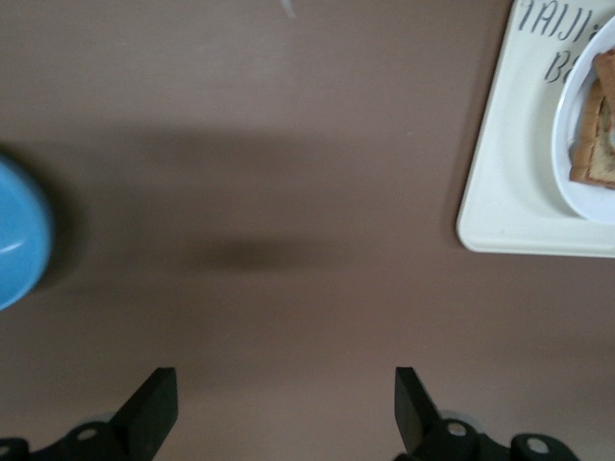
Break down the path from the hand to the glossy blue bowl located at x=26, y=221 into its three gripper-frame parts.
Left 214 mm; up 61 mm; forward 132 mm.

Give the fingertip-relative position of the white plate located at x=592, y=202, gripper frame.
Right 331 mm; up 77 mm; forward 264 mm.

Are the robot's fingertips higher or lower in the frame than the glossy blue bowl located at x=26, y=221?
Lower.

